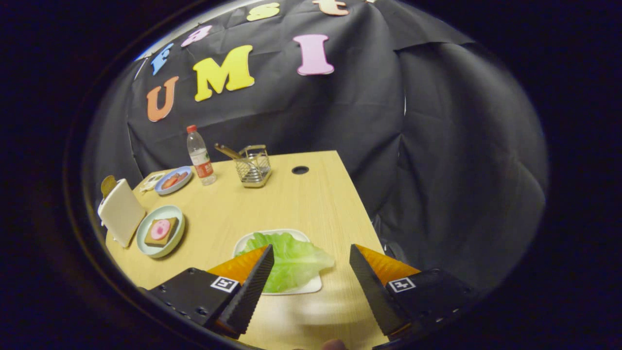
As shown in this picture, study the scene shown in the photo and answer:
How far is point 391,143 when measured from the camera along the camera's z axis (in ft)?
2.428

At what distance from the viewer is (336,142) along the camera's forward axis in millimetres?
774

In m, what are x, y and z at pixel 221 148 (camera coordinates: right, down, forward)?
(-0.221, -0.079, 0.314)

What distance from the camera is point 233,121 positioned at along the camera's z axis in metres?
0.656

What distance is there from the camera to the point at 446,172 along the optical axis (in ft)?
1.434

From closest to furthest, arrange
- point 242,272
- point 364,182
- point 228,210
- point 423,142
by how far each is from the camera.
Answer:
point 242,272, point 228,210, point 423,142, point 364,182

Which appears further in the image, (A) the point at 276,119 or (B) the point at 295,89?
(A) the point at 276,119

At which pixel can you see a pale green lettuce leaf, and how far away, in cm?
(291, 260), 20.1 cm

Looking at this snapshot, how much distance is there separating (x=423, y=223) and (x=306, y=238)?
0.632 metres

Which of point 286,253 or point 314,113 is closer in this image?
point 286,253

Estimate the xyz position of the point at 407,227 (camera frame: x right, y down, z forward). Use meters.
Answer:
(0.506, 0.311, 0.709)

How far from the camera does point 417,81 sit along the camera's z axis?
0.429m

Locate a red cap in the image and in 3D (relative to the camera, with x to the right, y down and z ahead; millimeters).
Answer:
[191, 129], at (-391, -176, 351)

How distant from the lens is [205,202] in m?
0.373

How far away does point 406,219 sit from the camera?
0.733 m

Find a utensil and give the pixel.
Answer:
(252, 166)

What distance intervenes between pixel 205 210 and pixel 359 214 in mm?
391

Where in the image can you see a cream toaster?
(122,211)

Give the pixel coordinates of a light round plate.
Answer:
[146, 242]

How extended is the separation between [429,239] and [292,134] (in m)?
0.884

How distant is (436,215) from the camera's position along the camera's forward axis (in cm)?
49.7

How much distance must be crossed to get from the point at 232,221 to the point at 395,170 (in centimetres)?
83.5

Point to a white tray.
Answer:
(303,288)
